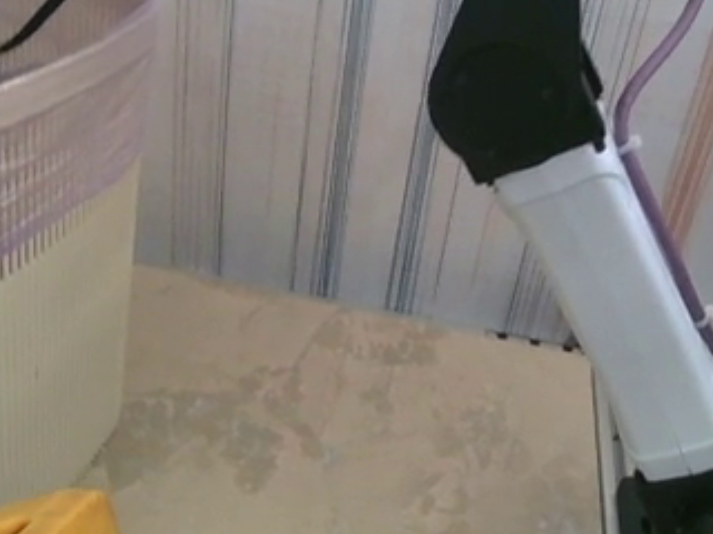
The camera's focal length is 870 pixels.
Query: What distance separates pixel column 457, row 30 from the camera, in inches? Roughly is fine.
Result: Close to 13 in.
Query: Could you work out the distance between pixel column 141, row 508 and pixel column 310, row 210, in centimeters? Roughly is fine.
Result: ~33 cm
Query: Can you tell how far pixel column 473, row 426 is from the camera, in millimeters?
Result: 665 mm or so.
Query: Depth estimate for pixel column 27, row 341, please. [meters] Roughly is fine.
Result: The depth is 0.45 m.
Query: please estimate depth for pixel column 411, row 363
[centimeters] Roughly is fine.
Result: It's 72 cm away.
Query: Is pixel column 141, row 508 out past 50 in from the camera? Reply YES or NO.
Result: NO
